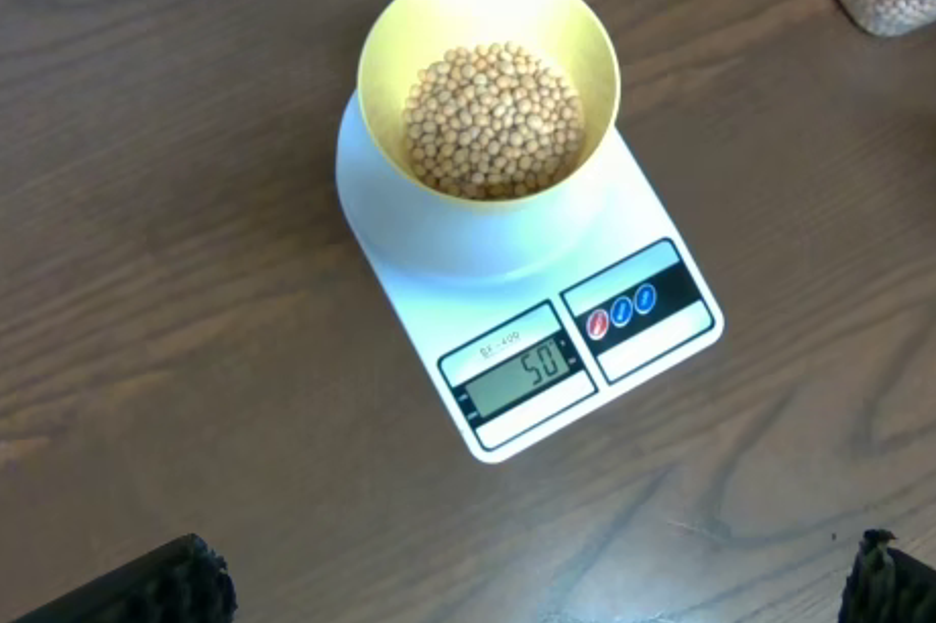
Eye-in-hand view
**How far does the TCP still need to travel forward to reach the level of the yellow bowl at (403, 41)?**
Roughly 28.2 cm

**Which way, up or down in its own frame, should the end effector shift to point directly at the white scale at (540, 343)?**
Down

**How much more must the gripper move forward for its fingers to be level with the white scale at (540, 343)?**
Roughly 24.0 cm

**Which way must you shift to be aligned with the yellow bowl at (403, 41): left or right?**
Left

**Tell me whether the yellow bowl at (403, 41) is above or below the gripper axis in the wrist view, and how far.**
Up 6.6 cm

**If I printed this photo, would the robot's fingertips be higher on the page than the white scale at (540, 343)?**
No

